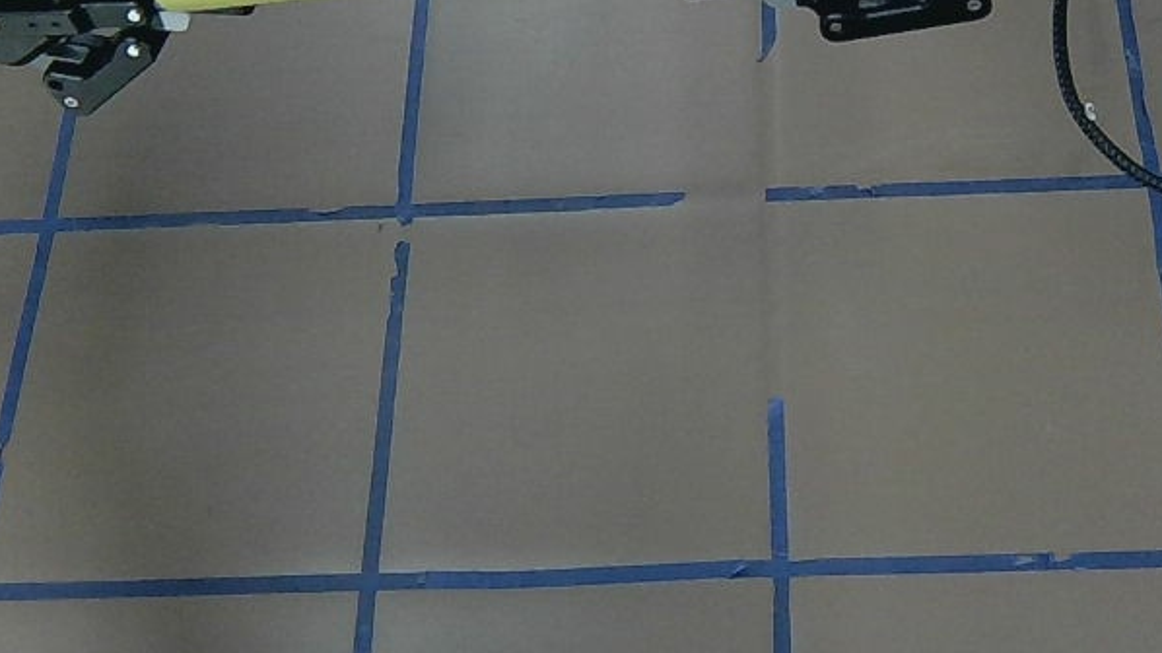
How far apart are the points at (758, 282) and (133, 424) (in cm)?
39.6
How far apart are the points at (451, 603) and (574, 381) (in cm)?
14.7
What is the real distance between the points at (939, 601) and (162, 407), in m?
0.488
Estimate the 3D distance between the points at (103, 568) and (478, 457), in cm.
22.8
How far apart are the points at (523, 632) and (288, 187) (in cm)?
33.9
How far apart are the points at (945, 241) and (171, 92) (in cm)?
54.0
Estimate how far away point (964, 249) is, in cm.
86.3
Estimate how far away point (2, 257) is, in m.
0.897
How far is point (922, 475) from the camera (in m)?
0.804
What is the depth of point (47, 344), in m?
0.868
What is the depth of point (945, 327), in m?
0.839
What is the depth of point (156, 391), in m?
0.851
